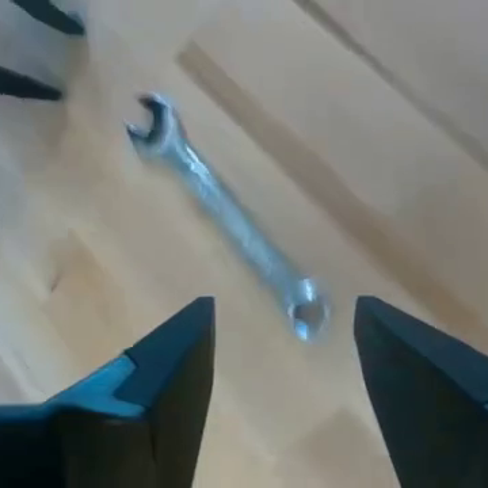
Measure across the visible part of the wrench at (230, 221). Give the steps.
Physical span ≈ 10.3 cm
Opposite edges: (151, 124), (319, 331)
Apparent span = √((319 − 151)² + (331 − 124)²) = 267 px
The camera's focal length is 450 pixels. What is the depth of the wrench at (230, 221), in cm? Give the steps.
Distance = focal length × physical span / apparent span = 450 × 10.3 / 267 = 17.4 cm
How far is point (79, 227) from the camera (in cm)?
19.6
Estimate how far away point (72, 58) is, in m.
0.187
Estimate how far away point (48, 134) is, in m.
0.197
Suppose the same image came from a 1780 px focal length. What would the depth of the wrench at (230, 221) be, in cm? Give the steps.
Distance = focal length × physical span / apparent span = 1780 × 10.3 / 267 = 68.7 cm
